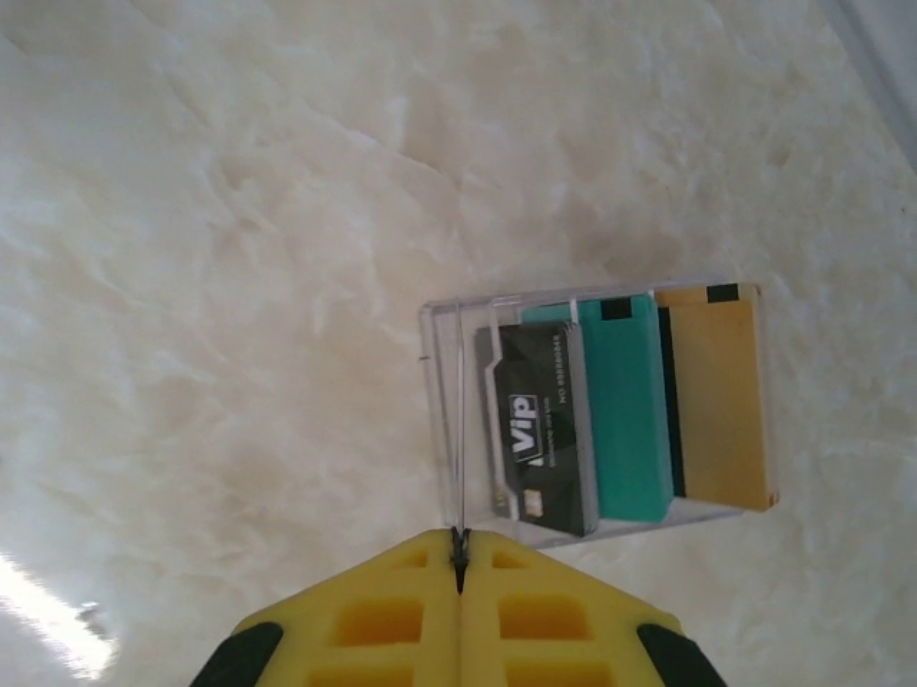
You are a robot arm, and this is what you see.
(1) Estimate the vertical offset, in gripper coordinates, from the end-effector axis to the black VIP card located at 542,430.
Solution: Shift 0.060 m down.
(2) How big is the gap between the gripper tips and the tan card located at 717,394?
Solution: Something like 0.175 m.
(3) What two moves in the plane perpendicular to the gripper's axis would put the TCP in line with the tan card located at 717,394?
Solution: It's 0.107 m right and 0.045 m down in the gripper's frame.
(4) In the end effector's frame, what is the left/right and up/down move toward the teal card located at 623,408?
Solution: Go 0.068 m right and 0.050 m down.
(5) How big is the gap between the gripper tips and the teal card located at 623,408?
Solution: Something like 0.154 m.
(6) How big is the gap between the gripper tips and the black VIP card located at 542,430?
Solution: Something like 0.146 m.
